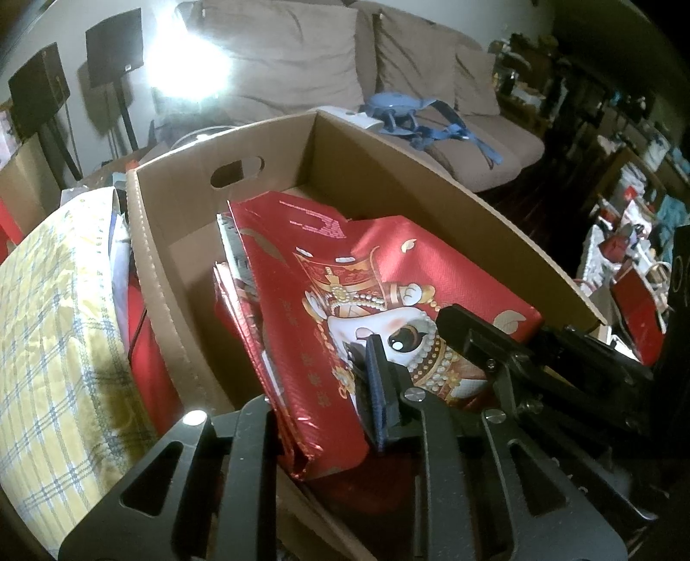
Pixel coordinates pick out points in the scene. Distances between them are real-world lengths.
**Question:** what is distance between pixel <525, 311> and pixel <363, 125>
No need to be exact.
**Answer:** Best guess: 56 cm.

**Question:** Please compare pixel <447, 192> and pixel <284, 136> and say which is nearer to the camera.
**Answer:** Going with pixel <447, 192>.

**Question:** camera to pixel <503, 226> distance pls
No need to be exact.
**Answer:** It's roughly 18 cm from the lens.

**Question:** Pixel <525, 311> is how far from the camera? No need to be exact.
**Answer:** Depth: 11 cm.

